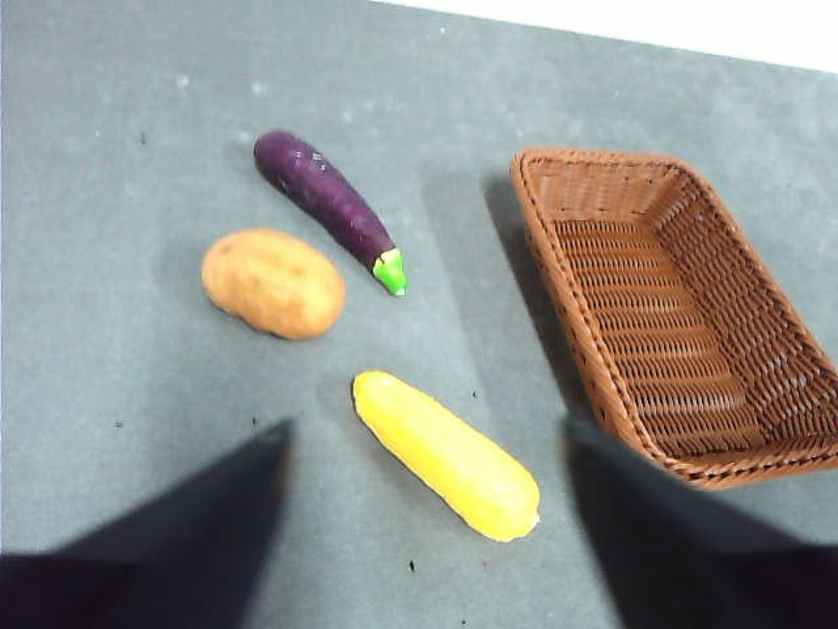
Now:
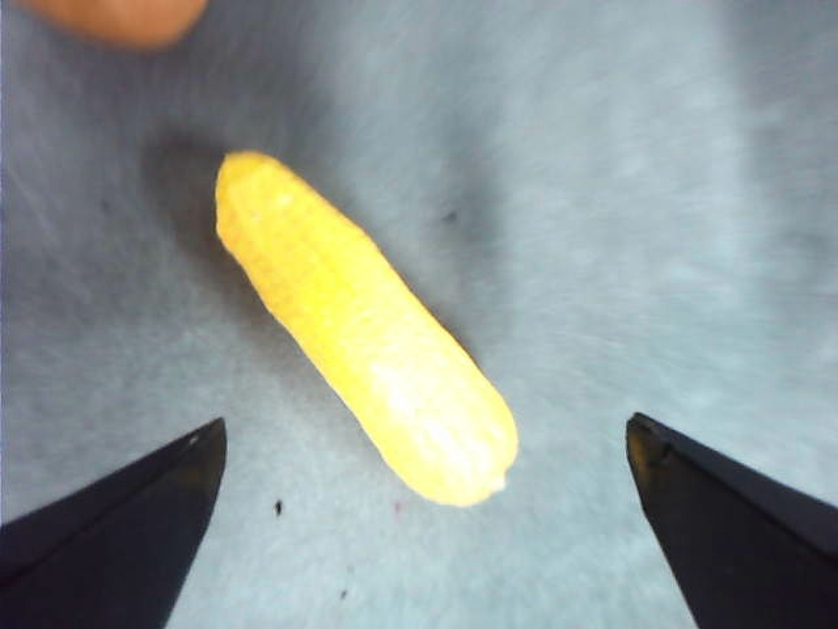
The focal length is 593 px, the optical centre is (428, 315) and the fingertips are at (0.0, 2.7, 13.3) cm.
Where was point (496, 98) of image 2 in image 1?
[484, 334]
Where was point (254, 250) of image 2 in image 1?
[377, 410]
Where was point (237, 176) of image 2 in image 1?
[364, 379]
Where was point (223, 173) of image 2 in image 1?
[357, 381]
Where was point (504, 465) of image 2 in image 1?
[535, 506]
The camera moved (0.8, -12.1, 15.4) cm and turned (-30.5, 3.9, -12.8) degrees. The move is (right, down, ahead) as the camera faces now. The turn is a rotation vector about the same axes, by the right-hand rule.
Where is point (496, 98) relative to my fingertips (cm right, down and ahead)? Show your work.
Match in image 1: (484, 334)
Lens distortion: small
With the camera's turn undone = (484, 334) rotated by (30.5, -3.9, 12.8) degrees = (480, 4)
Parallax in y = 4 - 98 = -94 px
Pixels from centre = 4 - 315 = -311 px
Depth = (focal length * move down - pixels from centre * move ahead) / parallax = (593 * (-12.1) - (-311) * 15.4) / (-94) = (-7175.3 - (-4789.4)) / (-94) = -2385.9 / (-94) = 25.4 cm
Right of the camera = (x - centre x) * depth / focal length = (496 - 428) * 25.4 / 593 = 2.9 cm
Down from the camera = (y - centre y) * depth / focal length = (98 - 315) * 25.4 / 593 = -9.3 cm
From the fingertips = (right, down, depth) - fingertips = (2.9, -9.3, 25.4) - (0.0, 2.7, 13.3) = (2.9, -12.0, 12.1) cm
Is that point where the fingertips would close? no
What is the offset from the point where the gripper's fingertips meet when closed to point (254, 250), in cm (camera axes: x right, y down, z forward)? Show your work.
Match in image 1: (377, 410)
Lens distortion: small
With the camera's turn undone = (377, 410) rotated by (30.5, -3.9, 12.8) degrees = (347, 64)
Parallax in y = 64 - 250 = -186 px
Pixels from centre = 64 - 315 = -251 px
Depth = (focal length * move down - pixels from centre * move ahead) / parallax = (593 * (-12.1) - (-251) * 15.4) / (-186) = (-7175.3 - (-3865.4)) / (-186) = -3309.9 / (-186) = 17.8 cm
Right of the camera = (x - centre x) * depth / focal length = (254 - 428) * 17.8 / 593 = -5.2 cm
Down from the camera = (y - centre y) * depth / focal length = (250 - 315) * 17.8 / 593 = -2.0 cm
From the fingertips = (right, down, depth) - fingertips = (-5.2, -2.0, 17.8) - (0.0, 2.7, 13.3) = (-5.2, -4.7, 4.5) cm
Is that point where the fingertips would close? no
